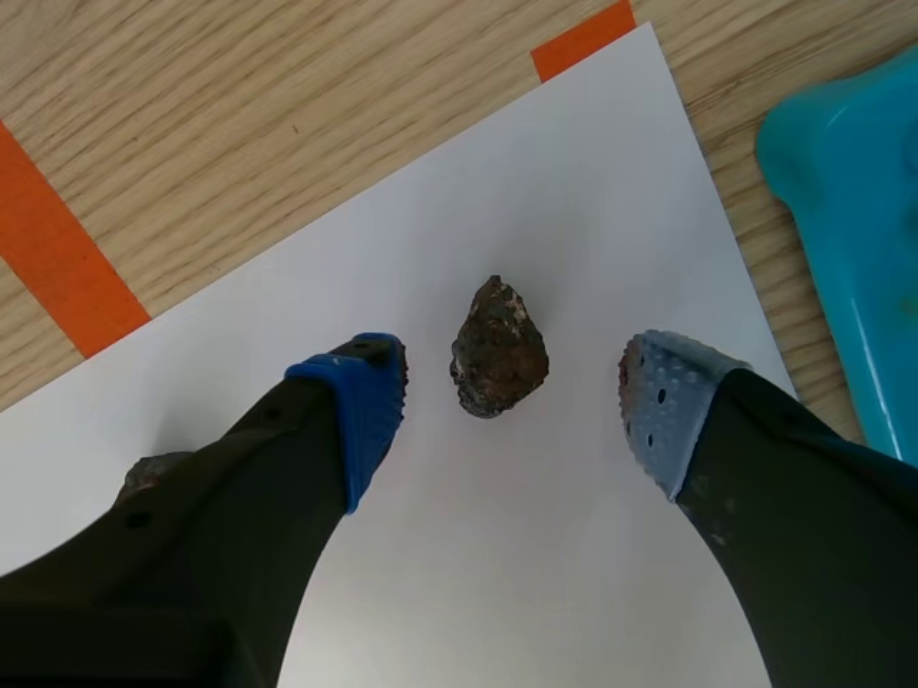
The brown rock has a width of 0.019 m.
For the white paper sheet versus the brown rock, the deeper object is the white paper sheet.
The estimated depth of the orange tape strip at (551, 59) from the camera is 0.104 m.
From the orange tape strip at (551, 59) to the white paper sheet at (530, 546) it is 0.110 m.
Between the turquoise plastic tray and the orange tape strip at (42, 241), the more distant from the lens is the orange tape strip.
